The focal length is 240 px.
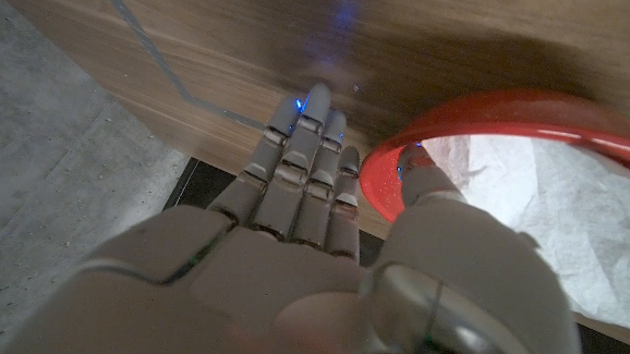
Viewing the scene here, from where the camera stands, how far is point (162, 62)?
275 millimetres

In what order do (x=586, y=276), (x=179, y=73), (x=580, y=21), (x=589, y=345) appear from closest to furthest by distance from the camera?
(x=580, y=21) → (x=586, y=276) → (x=179, y=73) → (x=589, y=345)

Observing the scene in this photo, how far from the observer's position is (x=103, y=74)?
37.9cm

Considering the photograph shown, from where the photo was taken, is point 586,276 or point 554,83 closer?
point 554,83

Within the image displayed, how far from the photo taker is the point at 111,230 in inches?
20.73

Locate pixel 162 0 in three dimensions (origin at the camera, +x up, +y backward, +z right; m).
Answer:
(0.123, -0.196, -0.115)

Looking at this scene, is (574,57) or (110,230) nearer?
(574,57)

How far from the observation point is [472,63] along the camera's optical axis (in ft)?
0.43

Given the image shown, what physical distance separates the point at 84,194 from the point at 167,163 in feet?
0.55

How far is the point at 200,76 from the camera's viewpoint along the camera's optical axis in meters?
0.26

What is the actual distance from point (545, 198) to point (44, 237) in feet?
2.17

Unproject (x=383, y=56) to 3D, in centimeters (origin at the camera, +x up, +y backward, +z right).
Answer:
(6.8, -15.0, 4.2)

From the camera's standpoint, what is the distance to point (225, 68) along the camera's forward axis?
233mm

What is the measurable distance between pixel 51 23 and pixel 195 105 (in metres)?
0.18

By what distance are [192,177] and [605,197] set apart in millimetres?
659

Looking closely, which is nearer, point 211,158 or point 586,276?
point 586,276

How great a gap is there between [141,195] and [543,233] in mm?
681

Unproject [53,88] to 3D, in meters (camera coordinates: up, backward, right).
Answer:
(0.119, -0.382, -0.385)

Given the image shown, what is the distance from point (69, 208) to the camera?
1.452 ft

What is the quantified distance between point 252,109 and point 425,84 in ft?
0.61

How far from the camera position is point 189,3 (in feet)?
0.61

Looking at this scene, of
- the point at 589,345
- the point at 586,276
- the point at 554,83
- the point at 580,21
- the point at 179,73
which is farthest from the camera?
the point at 589,345

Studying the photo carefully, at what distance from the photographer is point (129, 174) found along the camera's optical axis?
525 mm
